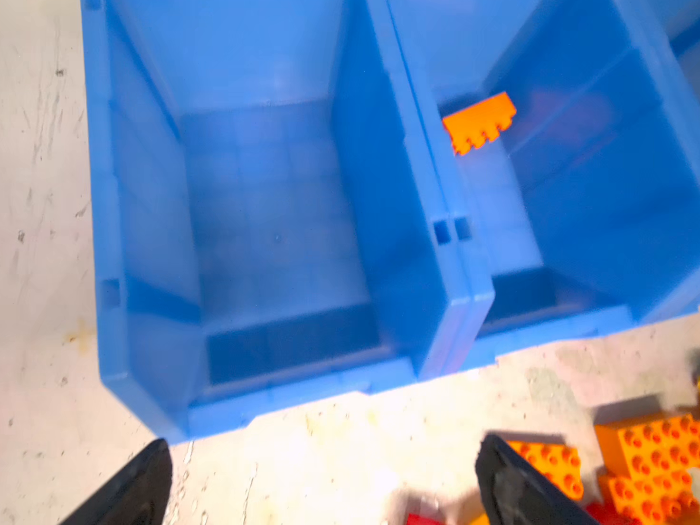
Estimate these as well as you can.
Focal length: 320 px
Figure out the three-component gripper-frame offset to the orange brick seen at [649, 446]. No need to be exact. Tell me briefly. I'd say 9 inches right, 5 inches down and 3 inches forward.
